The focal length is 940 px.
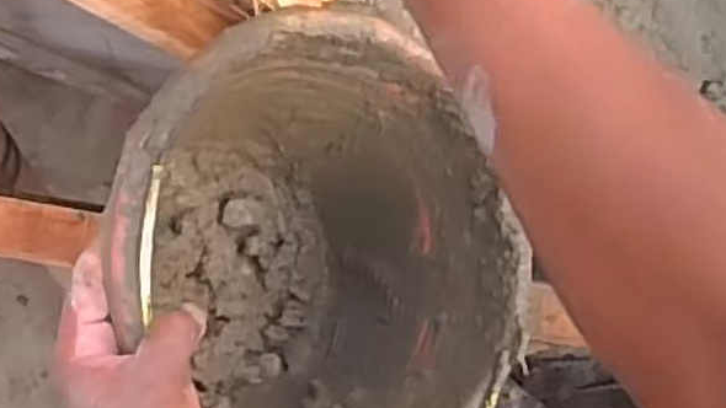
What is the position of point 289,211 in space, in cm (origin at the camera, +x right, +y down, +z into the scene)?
(-6.0, 0.7, 75.6)

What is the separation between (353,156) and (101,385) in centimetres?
30.7

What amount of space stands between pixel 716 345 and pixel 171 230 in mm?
405

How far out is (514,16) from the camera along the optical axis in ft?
1.160

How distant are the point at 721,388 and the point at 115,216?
30.7 centimetres

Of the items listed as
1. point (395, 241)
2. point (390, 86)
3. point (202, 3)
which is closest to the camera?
point (202, 3)

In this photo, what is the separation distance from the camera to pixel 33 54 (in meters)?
1.465

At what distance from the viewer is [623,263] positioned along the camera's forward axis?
34.2 cm

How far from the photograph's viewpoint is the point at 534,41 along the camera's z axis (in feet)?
1.151

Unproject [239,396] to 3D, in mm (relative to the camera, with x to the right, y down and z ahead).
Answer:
(-96, 149, 710)

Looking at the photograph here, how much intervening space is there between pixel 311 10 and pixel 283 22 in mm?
22

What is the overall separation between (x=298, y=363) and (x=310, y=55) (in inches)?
10.56

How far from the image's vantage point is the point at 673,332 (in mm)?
331

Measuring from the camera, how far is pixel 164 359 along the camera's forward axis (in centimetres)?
45.5

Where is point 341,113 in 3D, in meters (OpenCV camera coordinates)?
(-0.016, -0.062, 0.666)

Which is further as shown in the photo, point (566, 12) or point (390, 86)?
point (390, 86)

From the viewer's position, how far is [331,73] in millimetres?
619

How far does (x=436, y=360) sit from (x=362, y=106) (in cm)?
18.2

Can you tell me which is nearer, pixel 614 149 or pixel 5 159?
pixel 614 149

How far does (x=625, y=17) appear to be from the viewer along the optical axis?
3.186ft

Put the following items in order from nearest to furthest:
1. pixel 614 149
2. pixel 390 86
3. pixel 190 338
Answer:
pixel 614 149, pixel 190 338, pixel 390 86

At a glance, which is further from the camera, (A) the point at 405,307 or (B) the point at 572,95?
(A) the point at 405,307

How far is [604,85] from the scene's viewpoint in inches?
13.52
